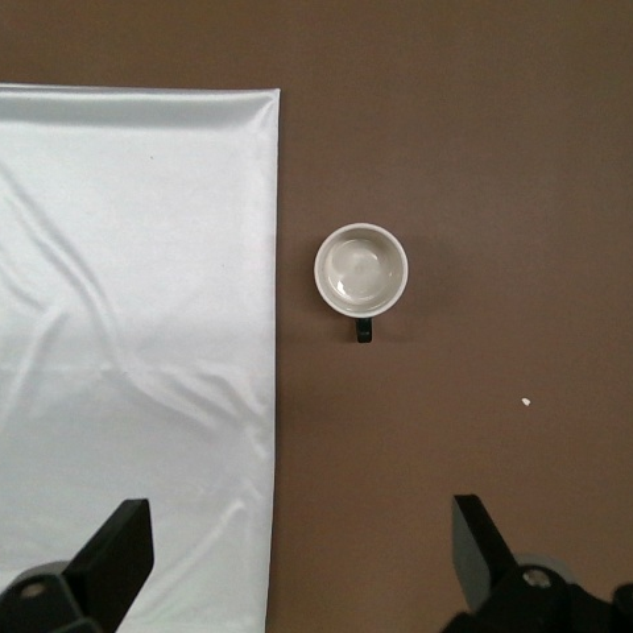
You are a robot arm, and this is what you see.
Prompt: Calculate the tool-frame translation, excluding approach, that aligns the gripper with the small black handle. Answer in centimetres. Roughly is fine. Positive means right and down.
Response: +4, -1

Prompt: What is the depth value of the small black handle? Answer in centimetres. Roughly is fine.
Response: 56

